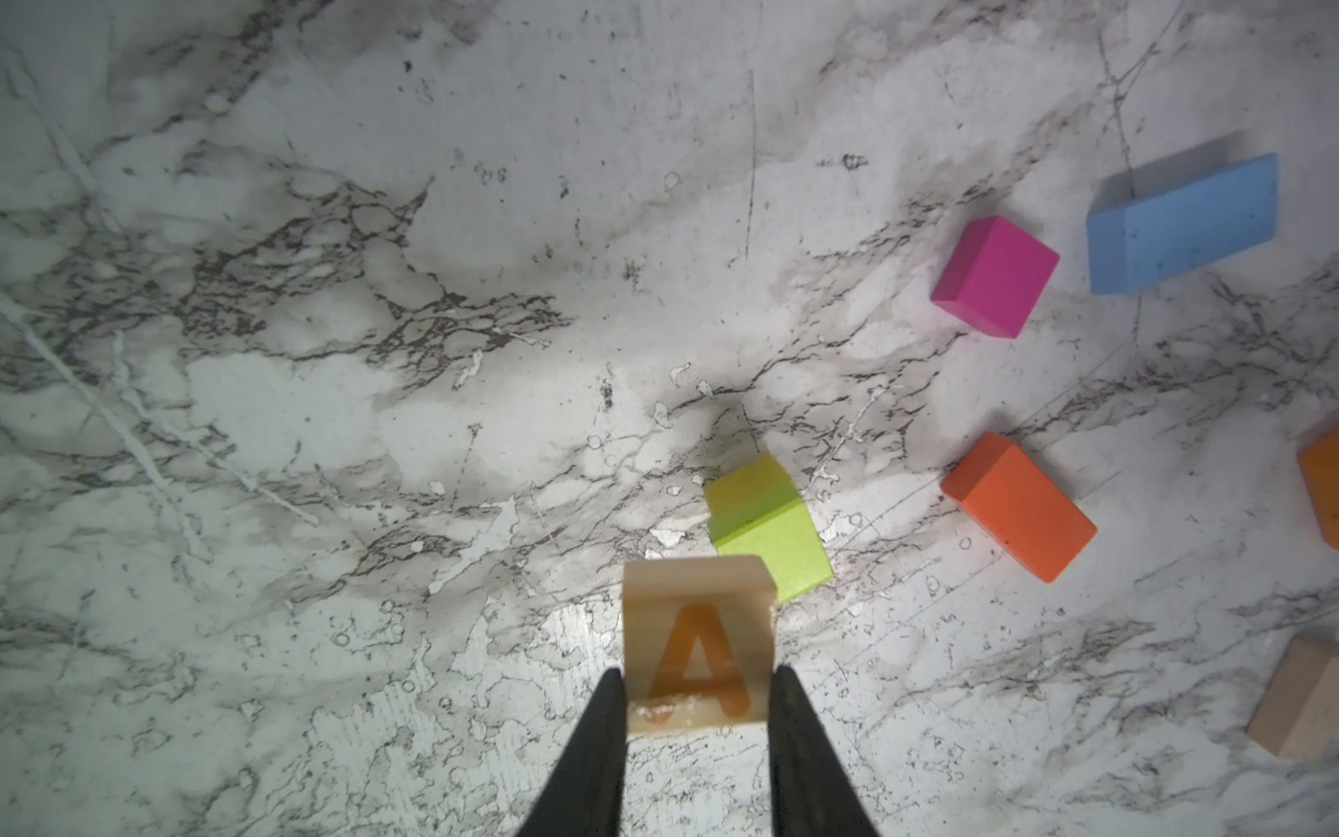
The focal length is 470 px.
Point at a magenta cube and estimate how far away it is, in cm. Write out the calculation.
Pixel: (1001, 266)
Opposite edges: (953, 254), (1037, 299)
Span in pixels = √((1037 − 953)² + (299 − 254)²) = 95 px
True span ≈ 3.3 cm
Distance = focal length × true span / span in pixels = 470 × 3.3 / 95 = 16.3 cm
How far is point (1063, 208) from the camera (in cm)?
17.6
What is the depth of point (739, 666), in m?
0.09
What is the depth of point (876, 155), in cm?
16.4
